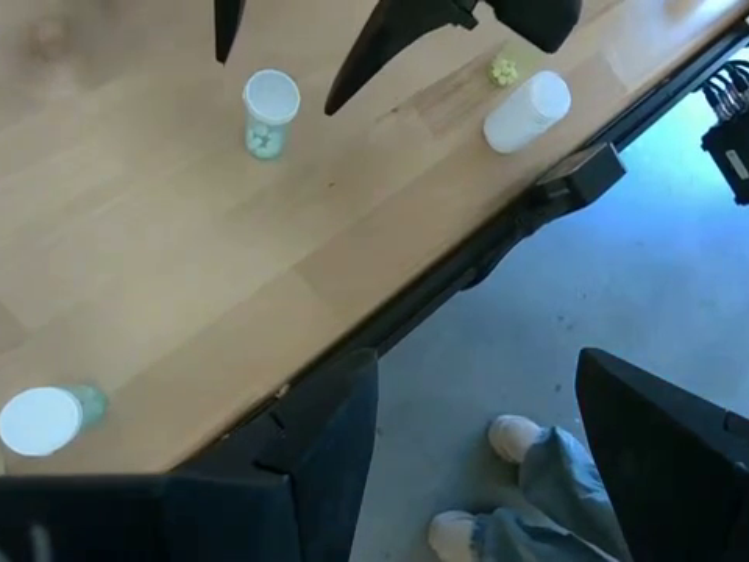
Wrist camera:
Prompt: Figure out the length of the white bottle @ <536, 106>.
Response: 2.6 in

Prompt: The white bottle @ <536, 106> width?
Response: 1.2 in

